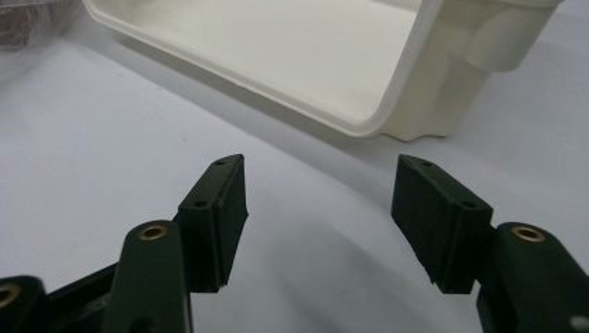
### Under 2 inches from the camera, the spot at pixel (x=53, y=271)? Reply YES or NO.
NO

### Work out which of the spot at pixel (x=445, y=197) and the bin at (x=418, y=90) is closer to the camera. Reply in plain English.
That would be the spot at pixel (x=445, y=197).

### Which is the more faraway one, the spot at pixel (x=278, y=235) or the spot at pixel (x=429, y=157)? Reply in plain English.
The spot at pixel (x=429, y=157), it's more distant.

### does the spot at pixel (x=306, y=207) sit further than 2 inches away from the lens
Reply YES or NO.
YES

### The spot at pixel (x=353, y=262) vs the spot at pixel (x=542, y=17), which is nearer the lens? Reply in plain English.
Looks like the spot at pixel (x=542, y=17).

### Kindly provide the distance between the spot at pixel (x=278, y=235) and the bin at (x=418, y=90). Round it. Reply in plain English.
I'd say 3 inches.

